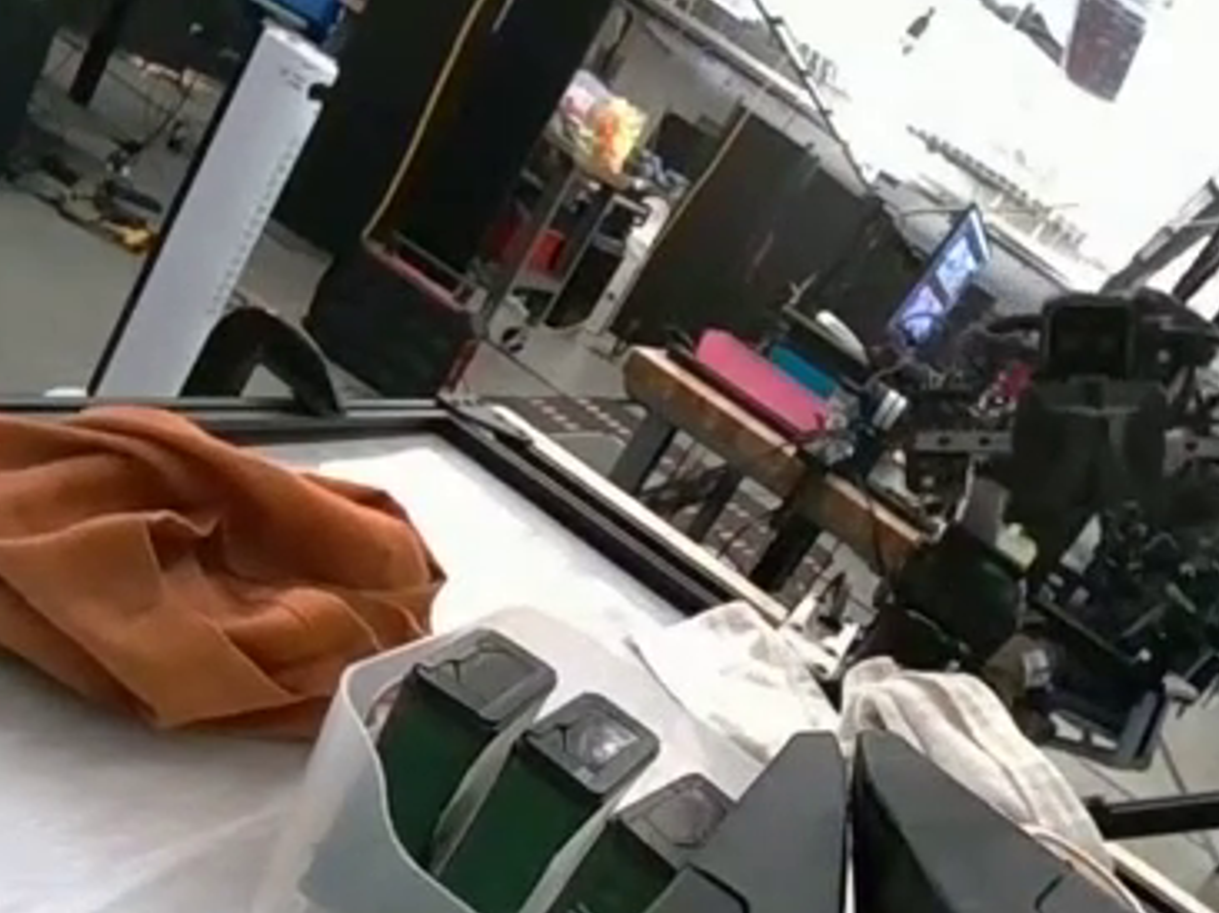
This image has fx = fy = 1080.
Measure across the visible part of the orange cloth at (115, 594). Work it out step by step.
Actual size ≈ 9.7 cm
Edges: (80, 690), (181, 418)
Apparent size = √((181 − 80)² + (690 − 418)²) = 290 px
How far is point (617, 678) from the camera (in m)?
0.40
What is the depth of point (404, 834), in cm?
31.0
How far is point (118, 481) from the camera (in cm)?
35.3
